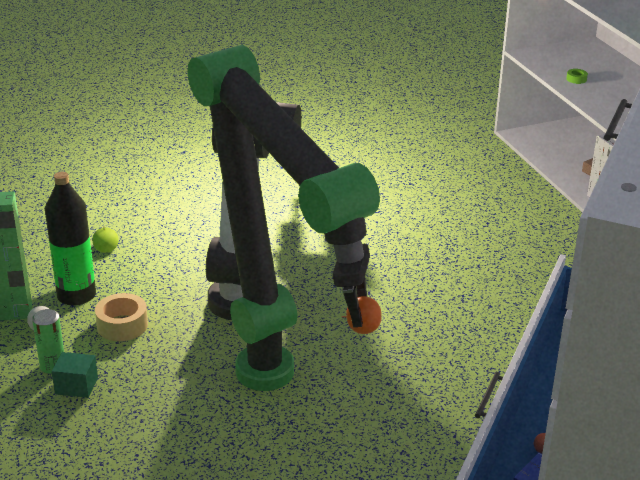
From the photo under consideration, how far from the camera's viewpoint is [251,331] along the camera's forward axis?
7.338 feet

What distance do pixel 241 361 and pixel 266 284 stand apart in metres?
0.209

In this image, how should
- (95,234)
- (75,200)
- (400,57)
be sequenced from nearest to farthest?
(75,200) → (95,234) → (400,57)

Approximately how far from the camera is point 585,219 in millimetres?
1417

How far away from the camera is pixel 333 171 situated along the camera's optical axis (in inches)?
73.57

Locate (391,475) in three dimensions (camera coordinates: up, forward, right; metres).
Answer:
(-0.438, 2.121, 0.133)

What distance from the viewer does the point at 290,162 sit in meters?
1.916

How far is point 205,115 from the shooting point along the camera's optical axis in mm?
3348

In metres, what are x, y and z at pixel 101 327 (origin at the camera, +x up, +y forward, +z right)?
(-0.188, 2.447, -0.469)

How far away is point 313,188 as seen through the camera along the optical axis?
72.45 inches

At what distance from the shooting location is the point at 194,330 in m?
2.483

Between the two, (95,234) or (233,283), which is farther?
(95,234)

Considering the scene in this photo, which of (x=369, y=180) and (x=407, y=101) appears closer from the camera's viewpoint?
(x=369, y=180)

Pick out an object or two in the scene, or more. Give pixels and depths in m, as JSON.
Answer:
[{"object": "can", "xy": [47, 338], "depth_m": 2.299}]

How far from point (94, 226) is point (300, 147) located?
41.96 inches

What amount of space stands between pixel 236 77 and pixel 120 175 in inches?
42.63

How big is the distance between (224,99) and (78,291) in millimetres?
714

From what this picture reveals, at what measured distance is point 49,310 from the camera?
2315 mm
